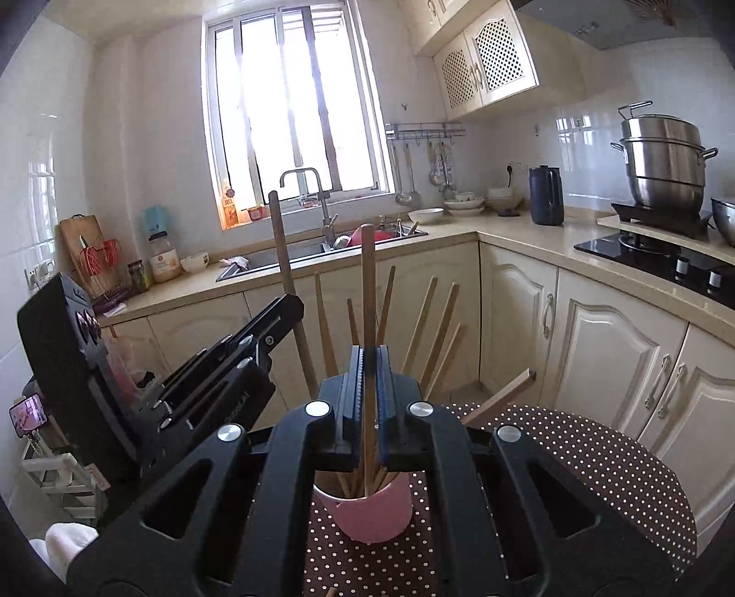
Q: In terms of distance to the camera, which is greater: point column 181, row 138 or point column 490, row 442? Format: JSON
A: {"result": "point column 181, row 138"}
Q: What's the camera's distance to the black kettle at column 546, row 194 (inches)? Format: JSON
A: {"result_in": 35.1}
Q: How far from the camera would you say the pink cup at column 372, row 514 is (inches)? Format: JSON
A: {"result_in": 6.4}
Q: How far from the camera would you say point column 174, row 293 is (inches)? Format: JSON
A: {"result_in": 35.3}
Q: Is point column 534, row 149 nearer than 100 in to the camera or not? Format: JSON
A: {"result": true}
